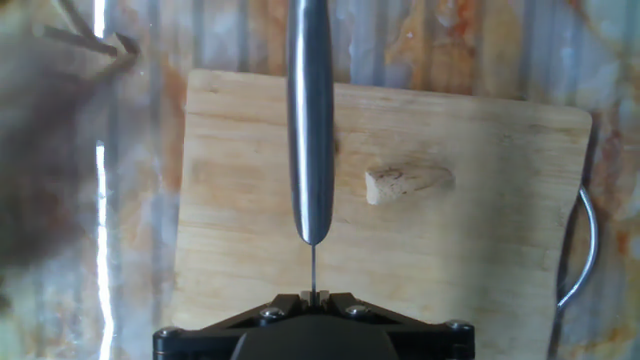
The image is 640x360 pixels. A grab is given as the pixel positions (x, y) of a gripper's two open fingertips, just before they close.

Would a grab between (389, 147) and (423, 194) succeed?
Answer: No

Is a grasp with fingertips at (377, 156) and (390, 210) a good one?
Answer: Yes

